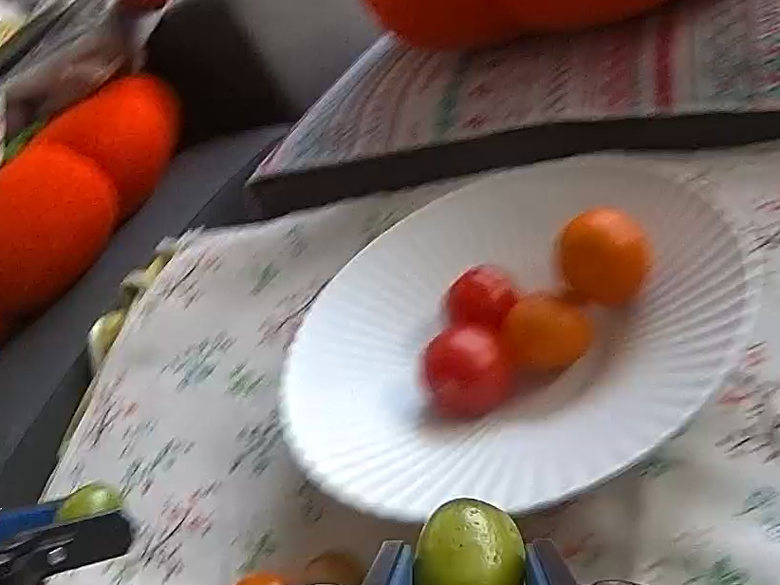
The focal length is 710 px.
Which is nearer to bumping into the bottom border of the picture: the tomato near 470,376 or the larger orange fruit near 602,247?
The tomato.

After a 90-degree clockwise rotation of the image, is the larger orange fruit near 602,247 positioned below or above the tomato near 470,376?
Below.

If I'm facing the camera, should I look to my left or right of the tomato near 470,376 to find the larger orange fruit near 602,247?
Left.

